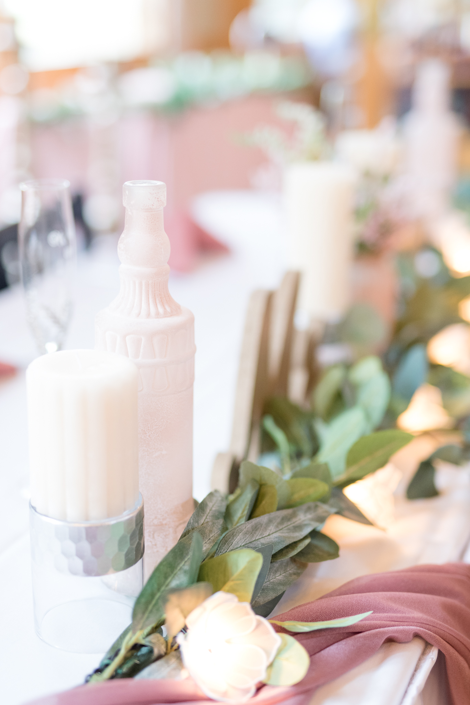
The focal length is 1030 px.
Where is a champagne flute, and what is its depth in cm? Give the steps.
Position in the image: (48, 259)
Endpoints: (45, 180), (49, 351)
Span in pixels = √((49 − 45)² + (351 − 180)²) = 171 px
True span ≈ 17.0 cm
Depth = focal length × true span / span in pixels = 1030 × 17.0 / 171 = 102.4 cm
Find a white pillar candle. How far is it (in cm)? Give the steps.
Position in the image: (82, 434)
Endpoints: (79, 349), (85, 519)
Span in pixels = √((85 − 79)² + (519 − 349)²) = 170 px
True span ≈ 11.2 cm
Depth = focal length × true span / span in pixels = 1030 × 11.2 / 170 = 67.9 cm
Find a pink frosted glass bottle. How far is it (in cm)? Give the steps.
Position in the image: (157, 364)
Endpoints: (137, 181), (151, 570)
Span in pixels = √((151 − 137)² + (570 − 181)²) = 389 px
True span ≈ 28.4 cm
Depth = focal length × true span / span in pixels = 1030 × 28.4 / 389 = 75.2 cm
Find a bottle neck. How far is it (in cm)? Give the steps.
Position in the image: (144, 268)
Endpoints: (143, 211), (144, 317)
Span in pixels = √((144 − 143)² + (317 − 211)²) = 106 px
True span ≈ 7.7 cm
Depth = focal length × true span / span in pixels = 1030 × 7.7 / 106 = 74.8 cm
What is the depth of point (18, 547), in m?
0.88
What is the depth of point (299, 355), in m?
1.21
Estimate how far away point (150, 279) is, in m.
0.75
